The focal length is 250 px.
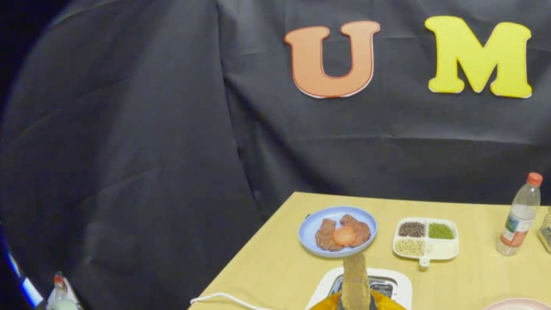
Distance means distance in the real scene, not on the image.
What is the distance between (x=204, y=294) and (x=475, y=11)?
1.168 m

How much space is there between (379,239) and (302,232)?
0.653 ft

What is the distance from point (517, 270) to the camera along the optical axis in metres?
0.281

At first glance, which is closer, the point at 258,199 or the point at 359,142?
the point at 359,142

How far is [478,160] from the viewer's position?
613mm

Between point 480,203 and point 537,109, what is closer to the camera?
point 537,109

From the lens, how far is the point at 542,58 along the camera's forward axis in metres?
0.375

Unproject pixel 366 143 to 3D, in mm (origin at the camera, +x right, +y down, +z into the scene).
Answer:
(302, -46, 796)

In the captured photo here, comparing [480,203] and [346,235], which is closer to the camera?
[346,235]

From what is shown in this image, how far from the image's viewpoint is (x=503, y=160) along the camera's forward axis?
562 millimetres

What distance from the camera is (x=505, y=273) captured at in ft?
0.965

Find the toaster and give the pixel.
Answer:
(373, 284)

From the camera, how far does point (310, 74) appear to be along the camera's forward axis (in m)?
0.807

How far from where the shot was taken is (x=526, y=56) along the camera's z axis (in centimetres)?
41.4

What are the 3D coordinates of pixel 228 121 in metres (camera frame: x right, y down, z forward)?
(-0.192, -0.150, 0.963)

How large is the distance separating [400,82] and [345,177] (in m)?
0.424

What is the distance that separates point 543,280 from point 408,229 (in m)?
0.384

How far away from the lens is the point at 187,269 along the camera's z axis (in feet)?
2.741
